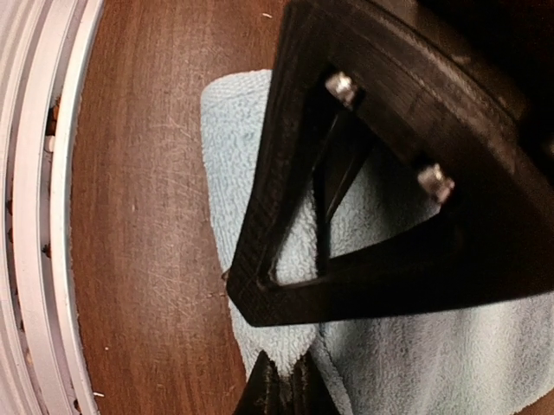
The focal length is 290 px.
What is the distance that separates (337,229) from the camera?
4.14 inches

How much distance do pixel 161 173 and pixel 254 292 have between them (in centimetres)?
6.4

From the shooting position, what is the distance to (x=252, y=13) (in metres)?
0.109

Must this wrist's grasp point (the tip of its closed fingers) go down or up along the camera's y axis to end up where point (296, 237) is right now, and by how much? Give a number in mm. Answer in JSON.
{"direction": "up", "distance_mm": 47}

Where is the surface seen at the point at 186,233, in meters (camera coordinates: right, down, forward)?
(-0.036, 0.010, 0.109)

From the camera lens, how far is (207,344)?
0.359 ft

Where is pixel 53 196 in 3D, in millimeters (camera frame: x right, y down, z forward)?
(-104, -4, 106)

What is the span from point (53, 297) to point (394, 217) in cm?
15.8

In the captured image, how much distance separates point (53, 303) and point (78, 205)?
2.10 inches

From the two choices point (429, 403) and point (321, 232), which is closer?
point (321, 232)

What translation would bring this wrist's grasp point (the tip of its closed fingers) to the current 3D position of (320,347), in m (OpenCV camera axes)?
(0.012, -0.005, 0.002)

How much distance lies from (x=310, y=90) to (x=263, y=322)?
59 mm

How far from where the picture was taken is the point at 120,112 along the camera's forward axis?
0.353ft

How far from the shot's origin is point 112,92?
10.7cm

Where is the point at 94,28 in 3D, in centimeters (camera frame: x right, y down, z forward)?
(-9.3, -8.8, 10.7)

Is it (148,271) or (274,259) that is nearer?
(274,259)

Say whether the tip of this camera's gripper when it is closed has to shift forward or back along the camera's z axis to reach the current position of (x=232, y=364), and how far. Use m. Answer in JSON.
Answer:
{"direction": "forward", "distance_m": 0.018}

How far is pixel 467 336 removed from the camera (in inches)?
4.04

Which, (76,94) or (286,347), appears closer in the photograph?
(286,347)

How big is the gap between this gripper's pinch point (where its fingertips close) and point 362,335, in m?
0.030

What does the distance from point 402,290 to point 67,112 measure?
14.5 centimetres

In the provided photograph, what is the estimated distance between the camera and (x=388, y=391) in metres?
0.101

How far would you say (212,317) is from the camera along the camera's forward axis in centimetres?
10.9

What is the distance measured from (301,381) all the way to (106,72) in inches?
5.64

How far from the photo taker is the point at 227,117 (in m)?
0.085
